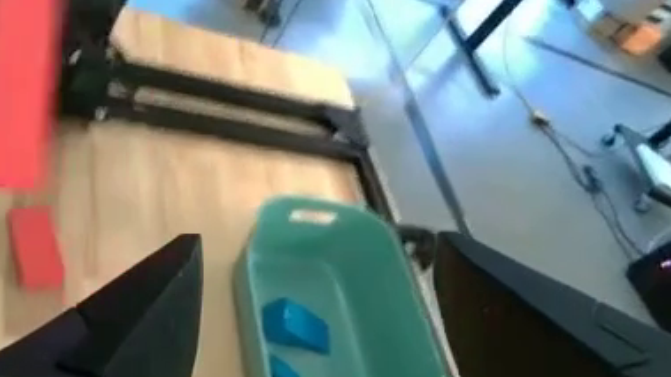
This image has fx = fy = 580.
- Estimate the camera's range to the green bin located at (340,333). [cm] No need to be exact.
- Roughly 54 cm.
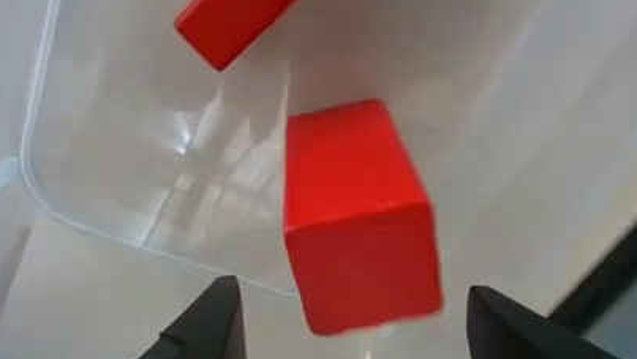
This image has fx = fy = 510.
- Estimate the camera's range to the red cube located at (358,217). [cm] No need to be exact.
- Roughly 10 cm.
